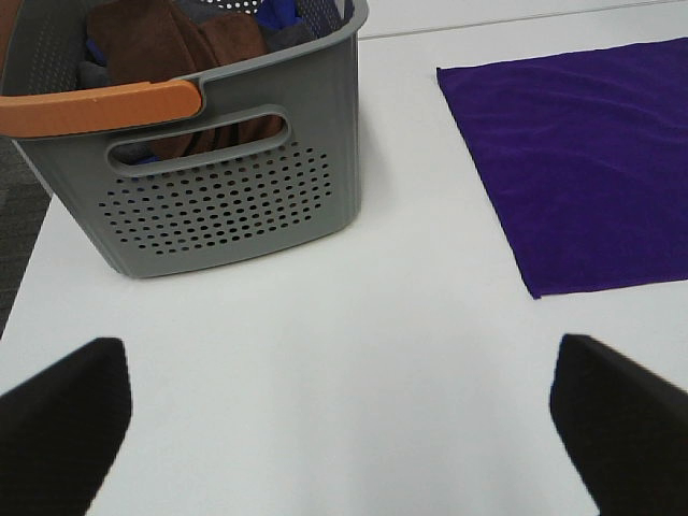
[request] Distance of the surface at (340,160) from the lens? (Unit: cm)
[reply] 41.5
[request] hey which is further back, the surface at (415,166) or the orange handle at (98,108)
[reply] surface at (415,166)
[request] Compute the depth of the surface at (598,442) in camera coordinates. (Unit: cm)
[reply] 10.4
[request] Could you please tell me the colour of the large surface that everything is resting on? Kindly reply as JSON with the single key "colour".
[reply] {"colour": "white"}
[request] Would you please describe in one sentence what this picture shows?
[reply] A grey plastic basket with an orange handle, holding brown, blue and grey fabric, sits on a white surface to the left of a purple cloth laid flat, with two dark gripper fingers visible at the lower edges.
